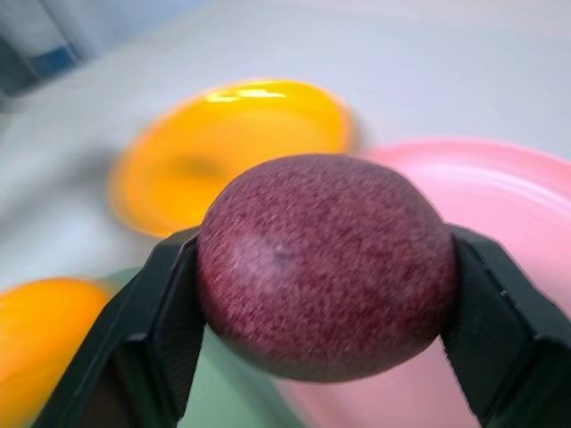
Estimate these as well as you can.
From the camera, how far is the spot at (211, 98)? 14.2 inches
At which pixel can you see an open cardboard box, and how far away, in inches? not found
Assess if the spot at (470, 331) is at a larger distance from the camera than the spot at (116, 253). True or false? false
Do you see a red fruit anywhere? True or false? true
